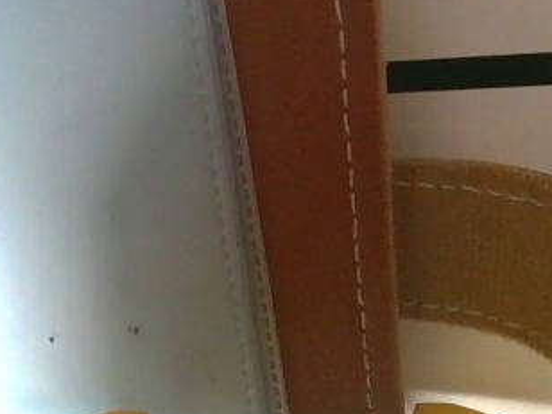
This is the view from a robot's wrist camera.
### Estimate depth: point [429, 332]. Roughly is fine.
Looking through the camera, point [429, 332] is about 10 cm away.

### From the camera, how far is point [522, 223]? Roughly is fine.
The z-distance from the camera to point [522, 223] is 8 cm.

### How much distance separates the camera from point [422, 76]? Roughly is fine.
The camera sees point [422, 76] at a depth of 9 cm.

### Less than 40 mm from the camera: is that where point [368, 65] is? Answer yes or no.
no

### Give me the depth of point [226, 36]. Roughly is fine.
Relative to the camera, point [226, 36] sits at a depth of 8 cm.

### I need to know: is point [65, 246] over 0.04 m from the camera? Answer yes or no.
yes

